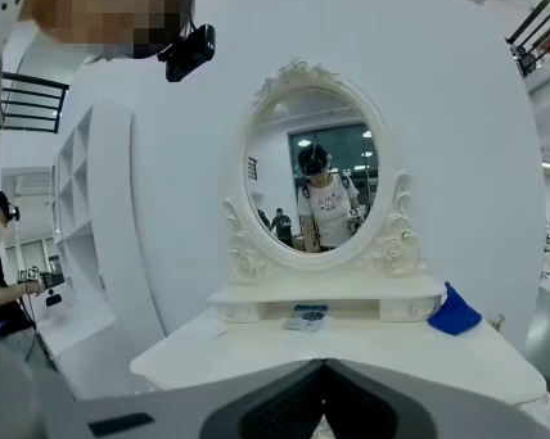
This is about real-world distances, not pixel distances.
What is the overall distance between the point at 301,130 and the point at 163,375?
2.663ft

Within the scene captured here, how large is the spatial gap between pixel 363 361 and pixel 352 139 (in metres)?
0.625

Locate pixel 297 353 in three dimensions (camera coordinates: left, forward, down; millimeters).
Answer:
(-40, 383, 311)

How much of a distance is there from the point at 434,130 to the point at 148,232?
1.309 m

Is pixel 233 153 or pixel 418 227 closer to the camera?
pixel 418 227

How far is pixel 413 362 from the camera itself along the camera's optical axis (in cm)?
25.0

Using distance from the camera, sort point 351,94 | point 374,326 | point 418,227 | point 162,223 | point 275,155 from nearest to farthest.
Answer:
point 374,326 < point 418,227 < point 351,94 < point 275,155 < point 162,223

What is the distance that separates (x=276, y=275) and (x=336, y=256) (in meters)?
0.219

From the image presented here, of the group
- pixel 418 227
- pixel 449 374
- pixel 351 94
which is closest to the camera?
pixel 449 374

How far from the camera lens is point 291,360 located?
0.366 metres

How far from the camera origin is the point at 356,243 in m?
0.555

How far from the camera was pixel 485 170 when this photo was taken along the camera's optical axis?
1.320ft

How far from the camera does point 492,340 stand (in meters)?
0.200

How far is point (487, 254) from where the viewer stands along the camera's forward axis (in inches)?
15.26

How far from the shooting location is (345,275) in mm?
563

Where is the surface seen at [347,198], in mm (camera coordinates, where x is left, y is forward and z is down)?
(-227, 594, -73)

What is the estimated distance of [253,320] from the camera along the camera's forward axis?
58.0 cm

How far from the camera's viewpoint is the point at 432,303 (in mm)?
357

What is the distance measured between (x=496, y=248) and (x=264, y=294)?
802 millimetres

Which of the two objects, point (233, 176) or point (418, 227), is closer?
point (418, 227)

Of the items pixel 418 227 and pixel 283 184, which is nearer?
pixel 418 227

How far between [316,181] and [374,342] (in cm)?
50.9

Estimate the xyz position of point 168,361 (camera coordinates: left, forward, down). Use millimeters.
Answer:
(311, 428, 359)
